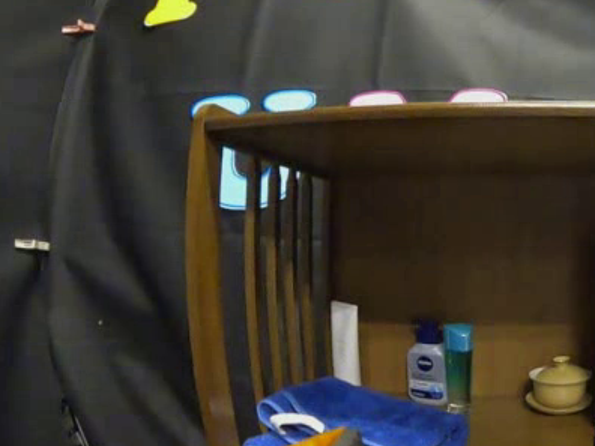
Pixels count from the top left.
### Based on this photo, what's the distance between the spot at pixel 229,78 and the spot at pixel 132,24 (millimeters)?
476 mm

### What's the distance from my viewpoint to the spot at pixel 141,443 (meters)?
1.262 m

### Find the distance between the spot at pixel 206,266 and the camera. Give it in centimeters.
43.8 cm

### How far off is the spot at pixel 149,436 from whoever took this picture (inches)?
49.4 in

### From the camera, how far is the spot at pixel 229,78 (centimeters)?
122.3 cm

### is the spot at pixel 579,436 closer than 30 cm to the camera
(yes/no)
no

